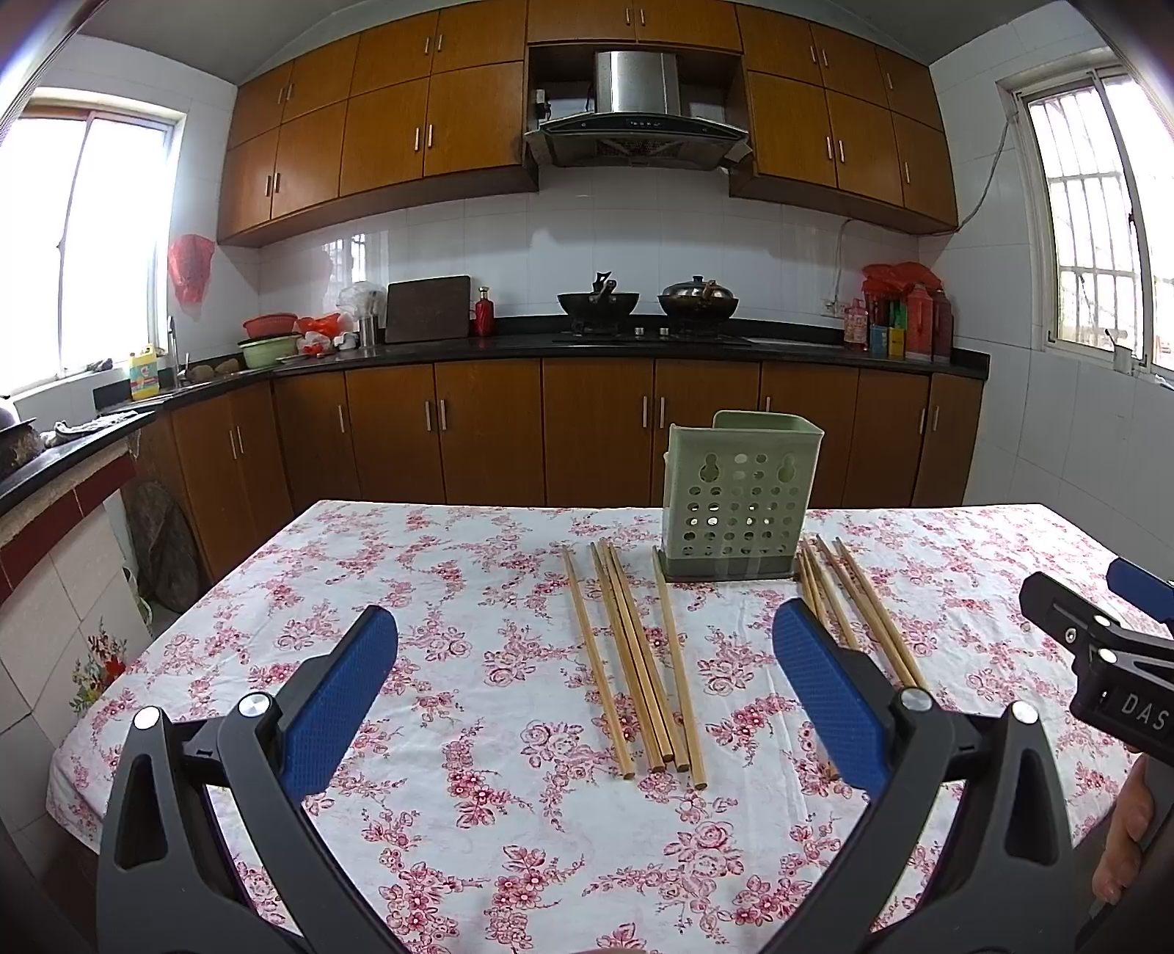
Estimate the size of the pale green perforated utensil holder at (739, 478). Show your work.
Real size ≈ 15.2 cm
Edge pixels: (737, 580), (746, 412)
Size in the image = sqrt((746 - 737)^2 + (580 - 412)^2) = 168 px
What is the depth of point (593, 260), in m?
1.848
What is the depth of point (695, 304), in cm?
155.1
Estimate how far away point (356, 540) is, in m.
0.450
